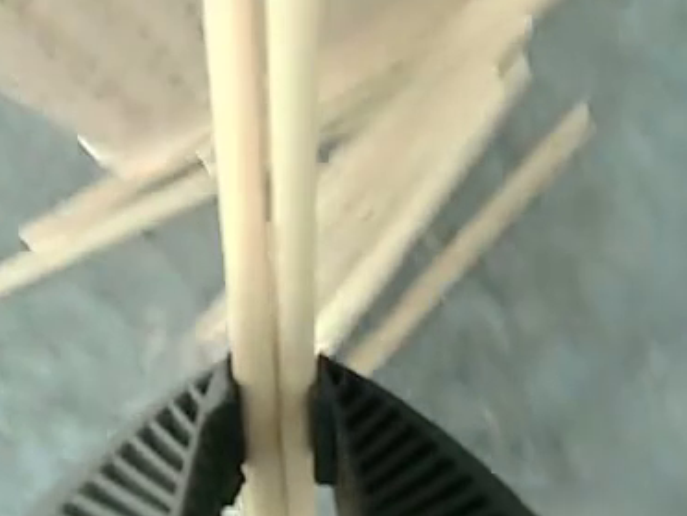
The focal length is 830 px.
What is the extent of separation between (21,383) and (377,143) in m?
0.146

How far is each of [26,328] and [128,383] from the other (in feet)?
0.131

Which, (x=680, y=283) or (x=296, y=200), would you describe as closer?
(x=296, y=200)

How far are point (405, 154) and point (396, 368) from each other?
71 mm

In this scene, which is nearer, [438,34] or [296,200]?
[296,200]

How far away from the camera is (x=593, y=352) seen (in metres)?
0.268

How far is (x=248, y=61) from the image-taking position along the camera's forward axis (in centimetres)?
10.8

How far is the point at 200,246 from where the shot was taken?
28.9cm

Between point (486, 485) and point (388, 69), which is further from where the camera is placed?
point (388, 69)

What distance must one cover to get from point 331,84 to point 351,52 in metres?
0.013

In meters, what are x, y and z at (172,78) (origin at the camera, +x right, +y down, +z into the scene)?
(-0.051, -0.053, 0.250)

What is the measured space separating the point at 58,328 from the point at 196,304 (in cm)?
4.8

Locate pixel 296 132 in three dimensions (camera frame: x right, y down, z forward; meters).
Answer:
(-0.006, -0.017, 0.111)

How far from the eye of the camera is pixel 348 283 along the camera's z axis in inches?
10.88

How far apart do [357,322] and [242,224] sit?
0.163 meters

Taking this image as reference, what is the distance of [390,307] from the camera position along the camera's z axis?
0.277m

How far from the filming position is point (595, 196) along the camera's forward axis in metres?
0.272

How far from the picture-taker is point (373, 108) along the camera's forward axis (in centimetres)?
28.3

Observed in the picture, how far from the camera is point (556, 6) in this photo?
279 millimetres

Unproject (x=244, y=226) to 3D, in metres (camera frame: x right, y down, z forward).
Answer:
(-0.014, -0.004, 0.119)

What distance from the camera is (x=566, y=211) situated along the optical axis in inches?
10.74
